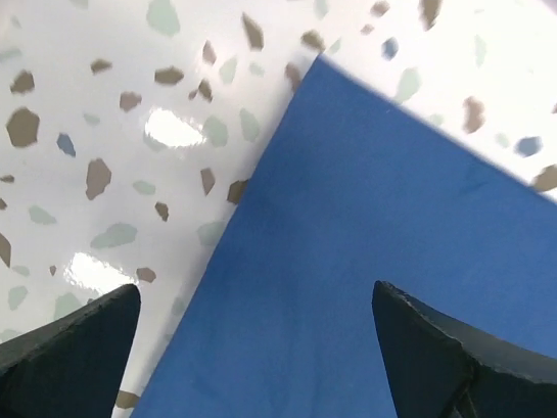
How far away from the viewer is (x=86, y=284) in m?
0.205

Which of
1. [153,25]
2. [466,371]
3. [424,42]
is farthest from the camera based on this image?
[424,42]

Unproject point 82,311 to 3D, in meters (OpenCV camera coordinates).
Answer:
(-0.056, 0.029, 0.112)

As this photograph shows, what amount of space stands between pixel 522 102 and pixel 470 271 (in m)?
0.101

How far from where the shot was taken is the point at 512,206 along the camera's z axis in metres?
0.233

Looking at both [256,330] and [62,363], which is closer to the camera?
[62,363]

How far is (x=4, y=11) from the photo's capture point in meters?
0.184

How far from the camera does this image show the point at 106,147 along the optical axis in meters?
0.198

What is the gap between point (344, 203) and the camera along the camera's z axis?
0.718 feet

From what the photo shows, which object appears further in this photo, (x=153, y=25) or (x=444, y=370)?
(x=153, y=25)

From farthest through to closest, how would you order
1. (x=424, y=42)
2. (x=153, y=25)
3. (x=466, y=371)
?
(x=424, y=42), (x=153, y=25), (x=466, y=371)

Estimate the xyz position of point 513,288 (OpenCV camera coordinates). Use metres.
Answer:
(0.144, 0.049, 0.241)

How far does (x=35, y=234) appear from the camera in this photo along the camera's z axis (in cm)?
19.8

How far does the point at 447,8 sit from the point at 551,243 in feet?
0.497

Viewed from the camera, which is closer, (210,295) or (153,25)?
(153,25)

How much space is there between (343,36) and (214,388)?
20.4 cm

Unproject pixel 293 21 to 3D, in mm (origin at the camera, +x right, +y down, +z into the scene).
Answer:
(8, -94, 202)

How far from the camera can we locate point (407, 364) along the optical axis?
110 mm

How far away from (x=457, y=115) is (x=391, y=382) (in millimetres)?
158

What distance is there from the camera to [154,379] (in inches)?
8.51

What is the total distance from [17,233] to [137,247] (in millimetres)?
58

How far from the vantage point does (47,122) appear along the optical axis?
0.632 ft

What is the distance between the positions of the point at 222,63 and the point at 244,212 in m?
0.075
